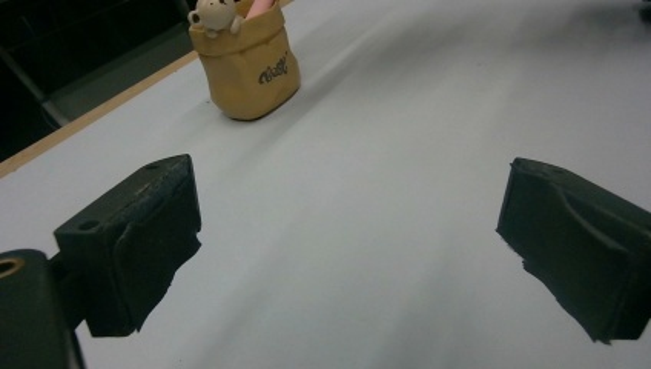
Comparing the spot at pixel column 169, row 303 with the spot at pixel column 527, row 322, the object at greater depth is the spot at pixel column 169, row 303.
Comparing the spot at pixel column 6, row 142 with the spot at pixel column 442, row 328, the object at greater depth is the spot at pixel column 6, row 142.
Comparing the spot at pixel column 134, row 208 with the spot at pixel column 366, row 139, the object at greater depth is the spot at pixel column 366, row 139.
The distance between the lens and the spot at pixel column 26, row 51 is 128.6cm.
